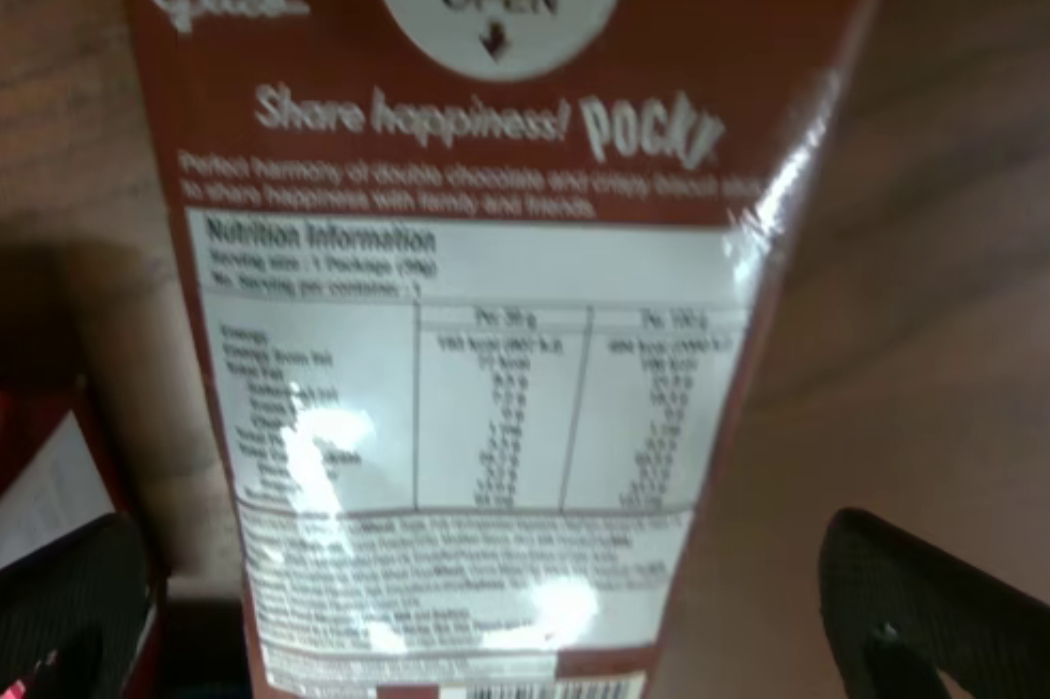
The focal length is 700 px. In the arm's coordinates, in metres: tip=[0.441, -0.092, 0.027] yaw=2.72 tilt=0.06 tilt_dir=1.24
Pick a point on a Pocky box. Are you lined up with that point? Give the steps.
Pocky box: pixel (480, 315)
Spot straight below the gripper: (471, 521)
Offset right in the image ≈ 0.001 m
Offset up in the image ≈ 0.034 m
Image right, in the arm's axes = (cos(yaw), sin(yaw)) = (cos(2.72), sin(2.72)) = (-0.912, 0.409)
Image up, in the arm's axes = (-sin(yaw), cos(yaw)) = (-0.409, -0.912)
Move = offset right * image right + offset up * image up = 0.001 * (-0.912, 0.409) + 0.034 * (-0.409, -0.912) = (-0.015, -0.031) m
Target = tip + move = (0.441, -0.092) + (-0.015, -0.031) = (0.426, -0.123) m
Length of the move = sqrt((-0.015)^2 + (-0.031)^2) = 0.034 m
Lined up (within 0.02 m)? 0.034 >= 0.02, so no
